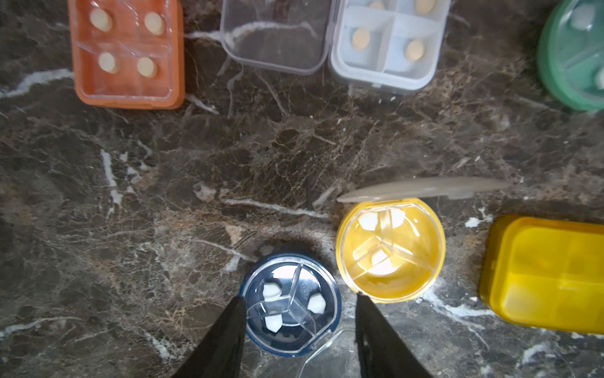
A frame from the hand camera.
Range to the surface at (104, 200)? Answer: 16.1 centimetres.
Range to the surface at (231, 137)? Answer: 15.4 centimetres.
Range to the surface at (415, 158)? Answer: 15.4 centimetres.
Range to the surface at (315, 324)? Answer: 15.7 centimetres.
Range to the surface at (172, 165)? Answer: 15.7 centimetres.
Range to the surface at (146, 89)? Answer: 14.3 centimetres.
